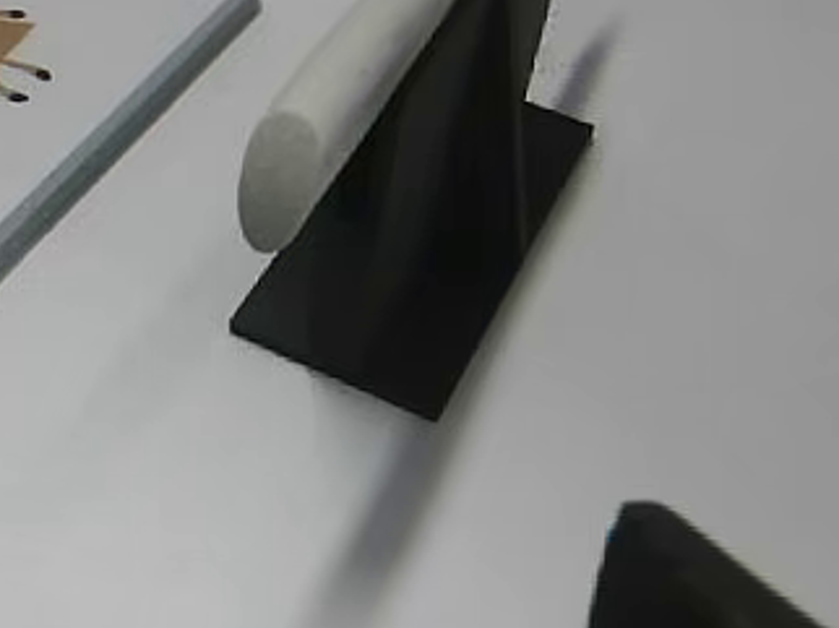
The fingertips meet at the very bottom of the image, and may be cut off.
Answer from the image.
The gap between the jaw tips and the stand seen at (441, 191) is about 31 cm.
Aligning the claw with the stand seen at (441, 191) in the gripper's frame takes 6 cm to the right and 5 cm down.
